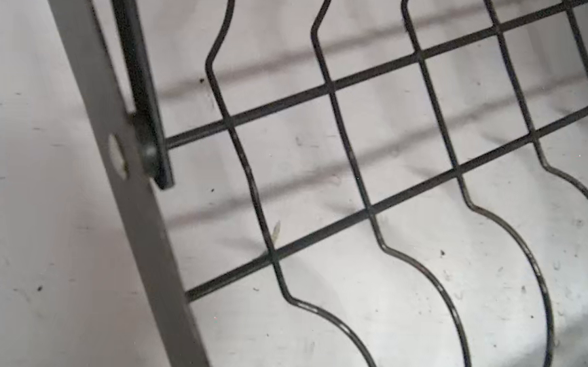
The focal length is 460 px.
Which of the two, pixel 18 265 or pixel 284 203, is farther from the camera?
pixel 284 203

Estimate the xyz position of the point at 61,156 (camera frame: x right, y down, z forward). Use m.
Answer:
(-0.070, -0.008, 0.128)

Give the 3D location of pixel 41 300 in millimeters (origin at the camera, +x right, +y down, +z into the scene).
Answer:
(-73, 32, 121)

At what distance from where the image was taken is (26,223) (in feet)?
0.399

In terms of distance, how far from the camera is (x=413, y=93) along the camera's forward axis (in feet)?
0.560

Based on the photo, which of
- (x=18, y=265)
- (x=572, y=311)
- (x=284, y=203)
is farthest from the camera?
(x=572, y=311)

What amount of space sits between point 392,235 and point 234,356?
0.065 meters

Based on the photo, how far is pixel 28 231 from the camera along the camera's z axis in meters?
0.122

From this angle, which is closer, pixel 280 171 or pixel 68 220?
pixel 68 220

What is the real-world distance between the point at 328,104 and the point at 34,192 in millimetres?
95

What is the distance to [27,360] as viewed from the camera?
0.117 m

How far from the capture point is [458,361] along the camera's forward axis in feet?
0.547

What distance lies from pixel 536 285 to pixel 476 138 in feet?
0.180

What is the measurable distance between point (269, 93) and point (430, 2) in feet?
0.244

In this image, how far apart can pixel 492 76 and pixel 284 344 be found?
0.121m

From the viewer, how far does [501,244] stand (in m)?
0.178

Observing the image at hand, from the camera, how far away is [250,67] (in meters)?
0.148

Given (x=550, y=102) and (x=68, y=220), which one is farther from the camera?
(x=550, y=102)

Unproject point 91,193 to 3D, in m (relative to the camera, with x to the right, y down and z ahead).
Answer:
(-0.062, 0.003, 0.130)

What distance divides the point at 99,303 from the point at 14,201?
3.7 centimetres

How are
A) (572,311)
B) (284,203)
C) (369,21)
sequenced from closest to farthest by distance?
(284,203) → (369,21) → (572,311)

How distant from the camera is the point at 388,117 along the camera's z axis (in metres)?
0.165

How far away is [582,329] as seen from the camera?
18.9cm
